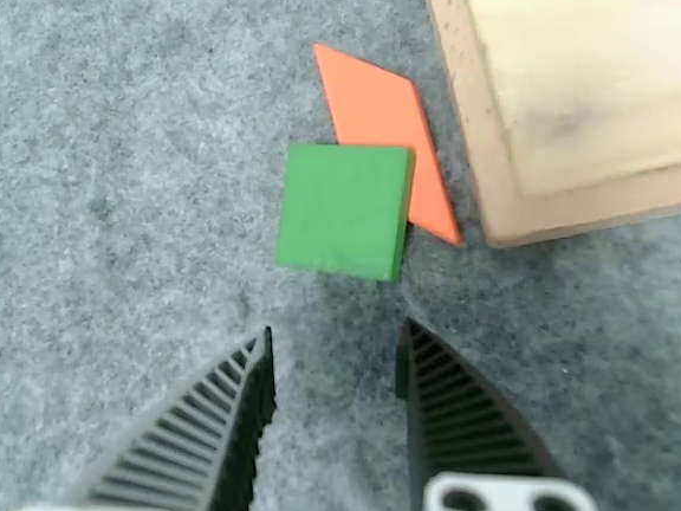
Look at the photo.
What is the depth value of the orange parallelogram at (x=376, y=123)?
153 mm.

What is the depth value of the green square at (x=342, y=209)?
143 mm.

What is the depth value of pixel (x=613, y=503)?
125 mm.

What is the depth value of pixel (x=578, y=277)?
138 mm.

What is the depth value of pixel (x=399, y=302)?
145 mm.

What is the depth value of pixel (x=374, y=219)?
141 mm.

